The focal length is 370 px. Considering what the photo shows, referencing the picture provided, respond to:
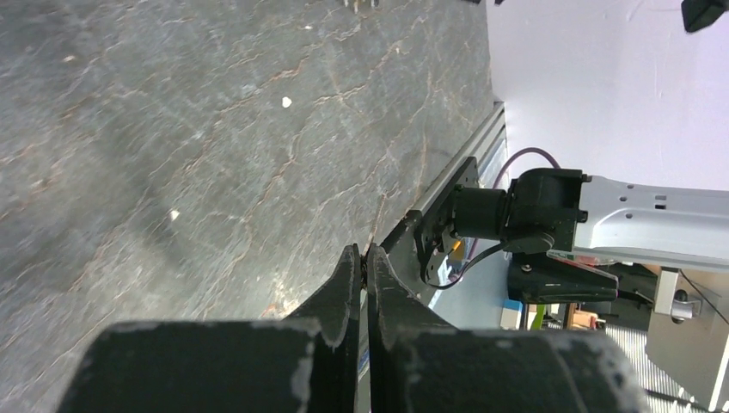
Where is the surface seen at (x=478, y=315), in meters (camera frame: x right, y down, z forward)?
(0.182, 0.181, 0.628)

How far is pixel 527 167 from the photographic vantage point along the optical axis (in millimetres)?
719

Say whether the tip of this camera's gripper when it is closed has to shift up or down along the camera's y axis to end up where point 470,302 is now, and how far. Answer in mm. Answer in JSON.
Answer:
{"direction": "down", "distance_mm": 131}

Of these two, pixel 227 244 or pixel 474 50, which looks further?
pixel 474 50

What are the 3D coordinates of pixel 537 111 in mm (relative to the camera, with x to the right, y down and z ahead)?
(295, -171, 655)

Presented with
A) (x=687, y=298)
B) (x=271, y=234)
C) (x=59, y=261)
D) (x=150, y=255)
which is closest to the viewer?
(x=59, y=261)

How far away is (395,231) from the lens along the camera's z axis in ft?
1.219

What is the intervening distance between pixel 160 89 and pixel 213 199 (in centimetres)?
5.7

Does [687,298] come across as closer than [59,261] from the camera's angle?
No

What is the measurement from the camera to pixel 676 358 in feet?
2.885

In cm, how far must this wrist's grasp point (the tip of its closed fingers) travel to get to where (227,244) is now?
9.4

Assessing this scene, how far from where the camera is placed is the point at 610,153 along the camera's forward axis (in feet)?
2.077

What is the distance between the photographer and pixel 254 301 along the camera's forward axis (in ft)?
0.730

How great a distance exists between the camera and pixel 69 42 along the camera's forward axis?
0.138 m

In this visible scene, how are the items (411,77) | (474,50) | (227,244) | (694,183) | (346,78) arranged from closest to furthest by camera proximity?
(227,244) → (346,78) → (411,77) → (474,50) → (694,183)

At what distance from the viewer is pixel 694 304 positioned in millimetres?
801

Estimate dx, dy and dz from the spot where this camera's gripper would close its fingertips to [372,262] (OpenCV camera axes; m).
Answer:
(0.003, 0.000, -0.028)

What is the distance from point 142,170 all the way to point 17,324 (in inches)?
2.78

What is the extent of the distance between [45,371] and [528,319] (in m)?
0.868

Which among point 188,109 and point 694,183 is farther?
point 694,183

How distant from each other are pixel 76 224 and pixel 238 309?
0.310 feet

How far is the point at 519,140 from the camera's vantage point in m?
0.698

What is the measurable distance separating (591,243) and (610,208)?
0.037m

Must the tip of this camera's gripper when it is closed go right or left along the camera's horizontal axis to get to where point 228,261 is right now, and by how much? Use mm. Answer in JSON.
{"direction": "left", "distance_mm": 76}

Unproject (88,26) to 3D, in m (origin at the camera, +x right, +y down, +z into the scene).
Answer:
(-0.109, -0.070, 0.142)

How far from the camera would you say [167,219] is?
174 millimetres

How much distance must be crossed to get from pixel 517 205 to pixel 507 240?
0.041 metres
